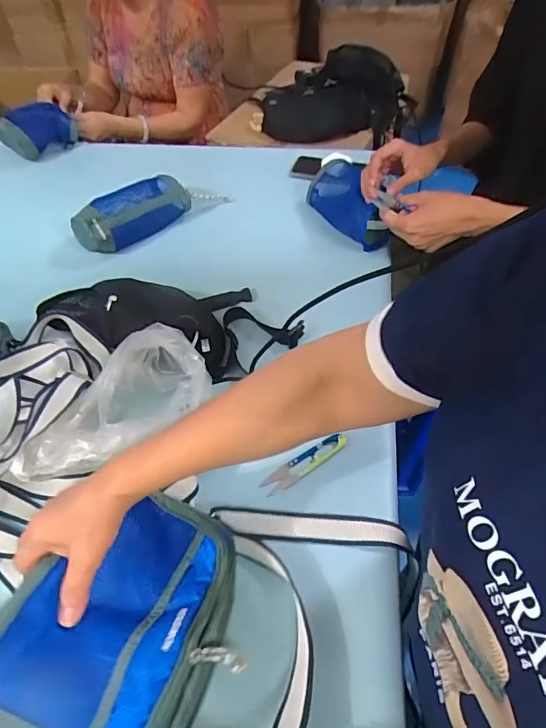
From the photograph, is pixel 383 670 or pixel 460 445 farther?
pixel 383 670

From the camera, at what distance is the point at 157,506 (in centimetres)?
44.4

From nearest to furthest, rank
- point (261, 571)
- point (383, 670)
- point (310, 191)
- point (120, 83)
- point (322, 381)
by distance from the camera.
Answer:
1. point (322, 381)
2. point (383, 670)
3. point (261, 571)
4. point (310, 191)
5. point (120, 83)

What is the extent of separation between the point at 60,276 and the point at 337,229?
504mm

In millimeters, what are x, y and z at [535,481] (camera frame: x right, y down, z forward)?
(127, 57, 225)

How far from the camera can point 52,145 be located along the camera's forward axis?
1.028 meters

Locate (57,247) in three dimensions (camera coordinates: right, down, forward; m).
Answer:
(-0.401, -0.216, 0.865)

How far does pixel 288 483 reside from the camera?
0.564 m

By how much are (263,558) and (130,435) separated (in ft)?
0.644

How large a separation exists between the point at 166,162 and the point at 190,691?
1049 mm

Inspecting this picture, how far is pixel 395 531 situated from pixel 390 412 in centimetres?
21.8

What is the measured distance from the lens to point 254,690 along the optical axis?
436mm

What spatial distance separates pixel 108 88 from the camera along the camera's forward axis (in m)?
1.201

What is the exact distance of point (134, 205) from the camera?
832 mm

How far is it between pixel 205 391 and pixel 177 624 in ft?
0.872

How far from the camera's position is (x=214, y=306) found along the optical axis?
74.9 centimetres

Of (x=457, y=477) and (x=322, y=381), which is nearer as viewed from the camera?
(x=457, y=477)

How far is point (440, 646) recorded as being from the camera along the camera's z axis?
0.323 m

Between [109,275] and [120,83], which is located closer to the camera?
[109,275]

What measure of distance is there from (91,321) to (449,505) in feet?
1.768

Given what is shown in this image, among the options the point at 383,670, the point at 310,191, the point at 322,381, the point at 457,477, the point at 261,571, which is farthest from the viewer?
the point at 310,191

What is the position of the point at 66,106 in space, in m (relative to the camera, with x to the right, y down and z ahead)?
(-0.495, -0.617, 1.118)

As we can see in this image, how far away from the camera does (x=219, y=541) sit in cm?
45.0
